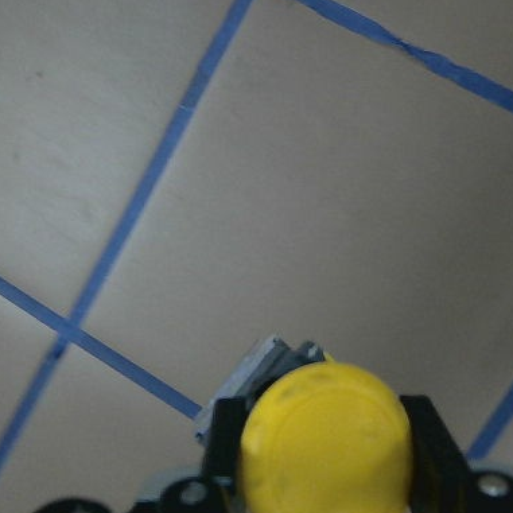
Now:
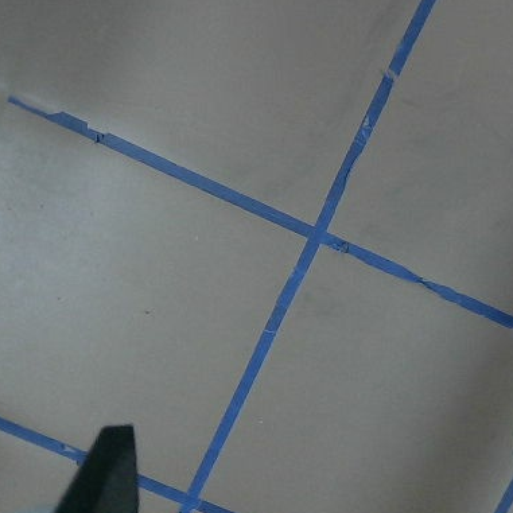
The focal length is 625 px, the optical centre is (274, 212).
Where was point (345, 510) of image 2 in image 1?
hidden
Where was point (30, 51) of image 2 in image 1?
out of view
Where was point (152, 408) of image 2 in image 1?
[42, 202]
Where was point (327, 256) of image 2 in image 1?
[269, 3]
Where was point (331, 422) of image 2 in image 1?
[264, 244]
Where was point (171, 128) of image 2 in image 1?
out of view
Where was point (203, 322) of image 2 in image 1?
[108, 90]
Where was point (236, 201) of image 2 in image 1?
out of view
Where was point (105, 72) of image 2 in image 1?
out of view
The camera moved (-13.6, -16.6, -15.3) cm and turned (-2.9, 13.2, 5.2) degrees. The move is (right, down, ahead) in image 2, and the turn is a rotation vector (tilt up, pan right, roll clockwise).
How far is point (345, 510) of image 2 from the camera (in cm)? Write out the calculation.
Match in image 1: hidden, so can't triangulate
Depth by eye ~ 52.4 cm
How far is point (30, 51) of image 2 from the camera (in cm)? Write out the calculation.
Match in image 1: out of view, so can't triangulate
Depth by eye ~ 46.0 cm
